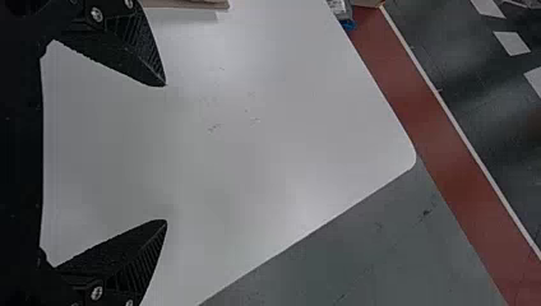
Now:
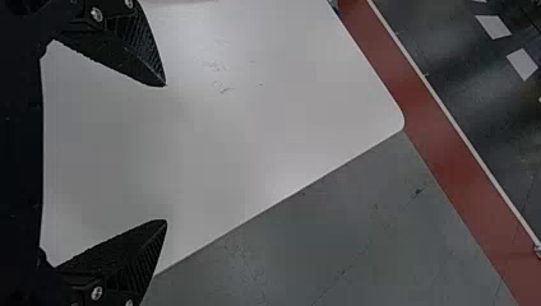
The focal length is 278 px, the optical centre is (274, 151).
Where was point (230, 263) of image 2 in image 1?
hidden
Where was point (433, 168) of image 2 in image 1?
[442, 188]
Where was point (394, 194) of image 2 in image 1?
[401, 214]
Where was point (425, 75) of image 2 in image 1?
[439, 91]
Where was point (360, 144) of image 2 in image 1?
[367, 186]
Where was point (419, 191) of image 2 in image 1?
[427, 213]
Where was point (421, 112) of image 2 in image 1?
[433, 129]
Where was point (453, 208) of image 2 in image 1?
[461, 231]
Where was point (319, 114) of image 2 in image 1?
[324, 151]
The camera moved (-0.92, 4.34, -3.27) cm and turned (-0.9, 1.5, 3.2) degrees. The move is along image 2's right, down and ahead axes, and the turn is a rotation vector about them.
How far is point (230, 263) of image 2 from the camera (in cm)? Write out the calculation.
Same point in image 1: hidden, so can't triangulate
Depth by eye: about 108.5 cm
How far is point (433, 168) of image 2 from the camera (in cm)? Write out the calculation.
Same point in image 1: (442, 188)
Lens distortion: small
Without the rotation = (442, 188) rotated by (0.9, -1.5, -3.2) degrees = (434, 174)
Disparity in y = 174 - 168 = 6 px, too small to triangulate
Depth by eye: about 210.4 cm
